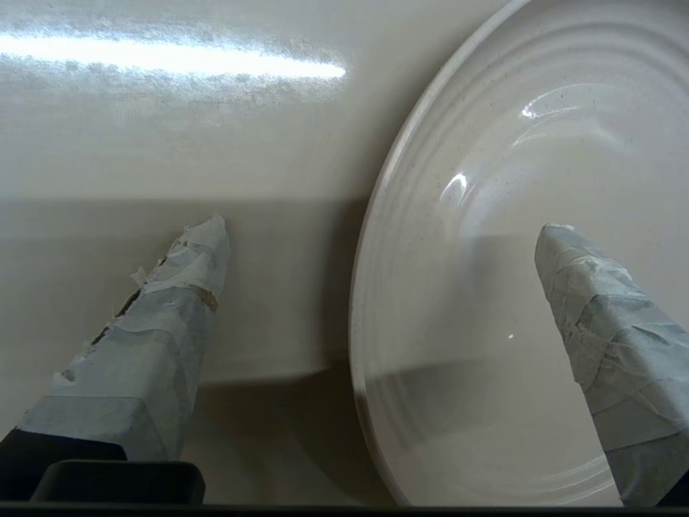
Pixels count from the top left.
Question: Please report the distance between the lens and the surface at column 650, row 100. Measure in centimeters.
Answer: ~17.4 cm.

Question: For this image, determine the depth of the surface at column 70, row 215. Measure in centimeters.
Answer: ~11.7 cm.

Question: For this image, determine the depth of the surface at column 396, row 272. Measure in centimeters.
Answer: ~15.2 cm.

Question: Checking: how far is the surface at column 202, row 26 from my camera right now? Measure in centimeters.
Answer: ~11.8 cm.

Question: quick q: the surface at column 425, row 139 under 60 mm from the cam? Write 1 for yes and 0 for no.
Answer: 0

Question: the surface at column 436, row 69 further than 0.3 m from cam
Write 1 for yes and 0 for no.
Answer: 0

